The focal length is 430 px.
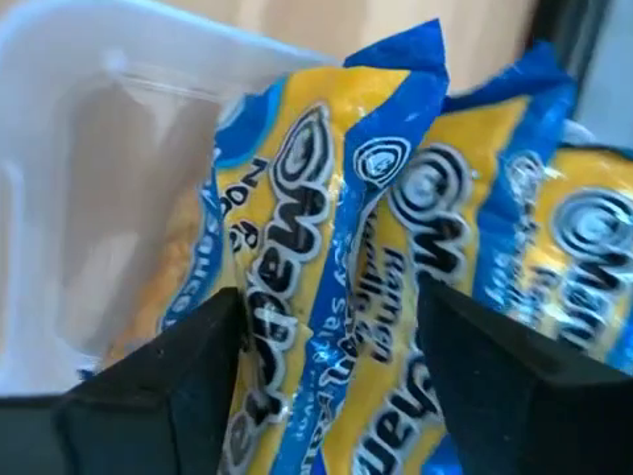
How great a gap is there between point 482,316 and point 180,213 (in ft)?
0.403

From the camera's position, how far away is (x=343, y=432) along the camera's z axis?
114mm

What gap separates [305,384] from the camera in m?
0.095

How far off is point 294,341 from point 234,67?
0.120 metres

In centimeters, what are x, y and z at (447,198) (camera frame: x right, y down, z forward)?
(3.1, -0.9, 10.6)

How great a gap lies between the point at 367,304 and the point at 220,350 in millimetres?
45

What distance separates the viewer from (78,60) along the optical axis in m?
0.143

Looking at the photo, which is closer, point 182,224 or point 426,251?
point 426,251

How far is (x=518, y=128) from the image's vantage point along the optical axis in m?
0.108

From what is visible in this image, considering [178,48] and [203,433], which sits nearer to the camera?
[203,433]

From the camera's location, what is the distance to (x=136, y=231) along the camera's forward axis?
16.5 cm

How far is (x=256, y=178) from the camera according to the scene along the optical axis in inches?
4.14

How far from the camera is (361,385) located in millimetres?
113

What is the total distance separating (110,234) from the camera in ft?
0.526

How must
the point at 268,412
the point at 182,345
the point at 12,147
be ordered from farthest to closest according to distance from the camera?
the point at 12,147 > the point at 268,412 > the point at 182,345

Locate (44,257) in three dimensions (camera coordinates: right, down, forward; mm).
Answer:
(-101, 8, 151)

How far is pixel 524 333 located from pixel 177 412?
0.062 meters

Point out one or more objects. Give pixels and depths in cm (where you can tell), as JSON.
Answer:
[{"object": "clear plastic tub", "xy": [33, 198]}, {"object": "yellow-and-blue Maruchan packet", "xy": [336, 198], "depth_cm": 9.4}]
